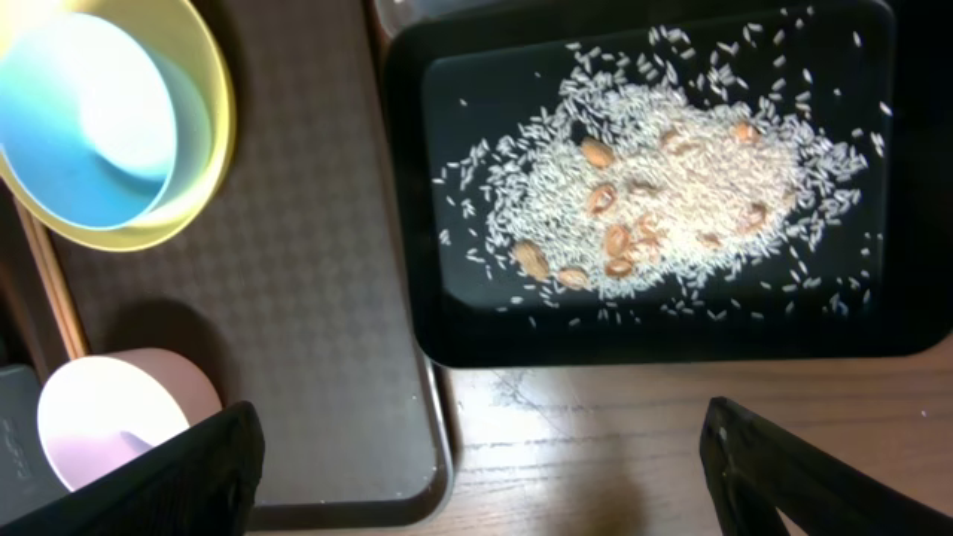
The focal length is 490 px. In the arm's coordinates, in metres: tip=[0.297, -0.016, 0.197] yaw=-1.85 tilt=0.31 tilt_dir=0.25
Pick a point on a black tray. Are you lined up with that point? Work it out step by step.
Black tray: pixel (457, 58)
Where the gripper would land: (527, 269)
Error right in the picture ≈ -0.042 m
Error up in the picture ≈ 0.122 m
Picture right, in the arm's axes = (cos(yaw), sin(yaw)) = (cos(-1.85), sin(-1.85)) = (-0.276, -0.961)
Picture up, in the arm's axes = (-sin(yaw), cos(yaw)) = (0.961, -0.276)
Move = error right × picture right + error up × picture up = -0.042 × (-0.276, -0.961) + 0.122 × (0.961, -0.276) = (0.129, 0.007) m
Target = tip + move = (0.297, -0.016) + (0.129, 0.007) = (0.426, -0.009) m
Length of the move = √(0.129² + 0.007²) = 0.129 m
Lined up (within 0.02 m)? 0.129 ≥ 0.02, so no
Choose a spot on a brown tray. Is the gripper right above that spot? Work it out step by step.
Brown tray: pixel (265, 295)
Where the gripper would land: (527, 269)
Error right in the picture ≈ -0.179 m
Error up in the picture ≈ -0.025 m
Picture right, in the arm's axes = (cos(yaw), sin(yaw)) = (cos(-1.85), sin(-1.85)) = (-0.276, -0.961)
Picture up, in the arm's axes = (-sin(yaw), cos(yaw)) = (0.961, -0.276)
Move = error right × picture right + error up × picture up = -0.179 × (-0.276, -0.961) + (-0.025) × (0.961, -0.276) = (0.025, 0.179) m
Target = tip + move = (0.297, -0.016) + (0.025, 0.179) = (0.322, 0.163) m
Length of the move = √(0.025² + 0.179²) = 0.181 m
Lined up (within 0.02 m)? 0.181 ≥ 0.02, so no
